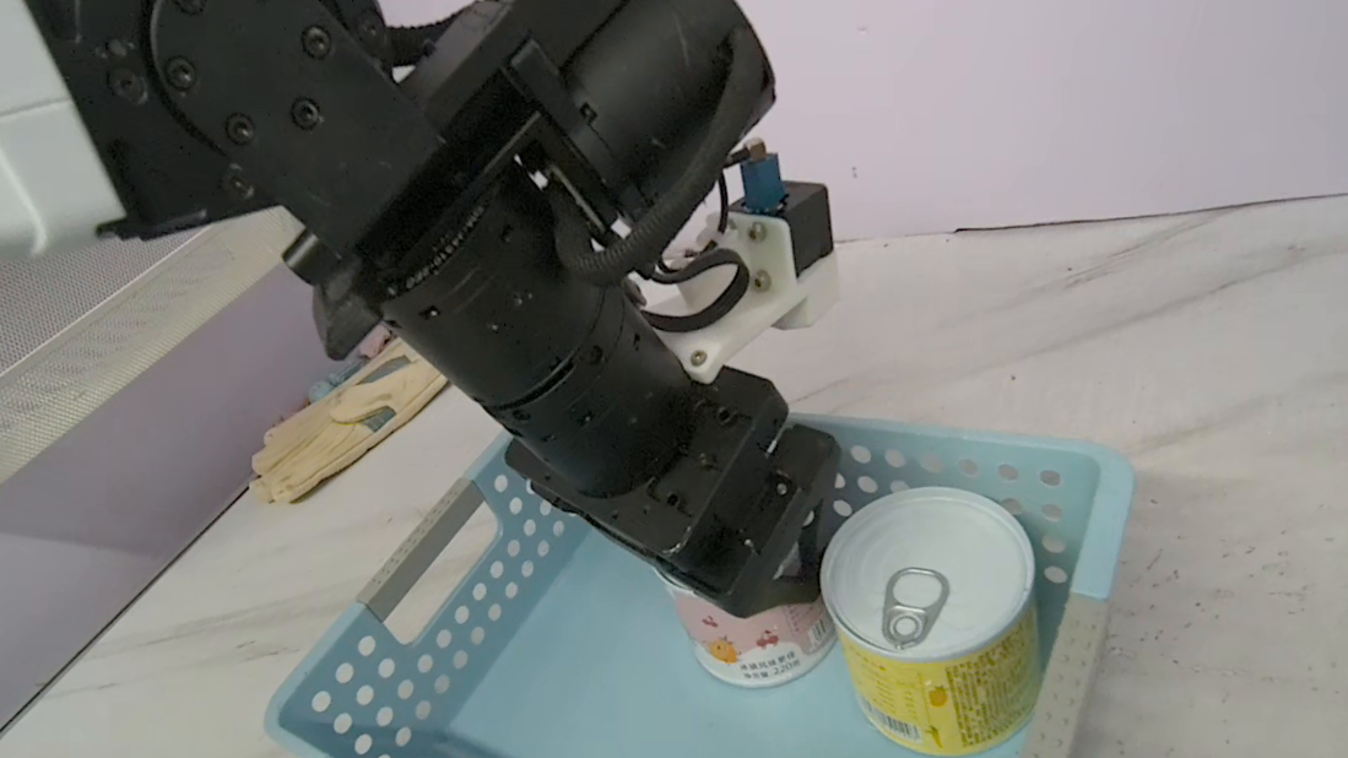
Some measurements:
To grasp the yellow can near (932, 561), the gripper must open about 6.5cm.
The range from the camera to the yellow can near (932, 561) is 30.6cm.
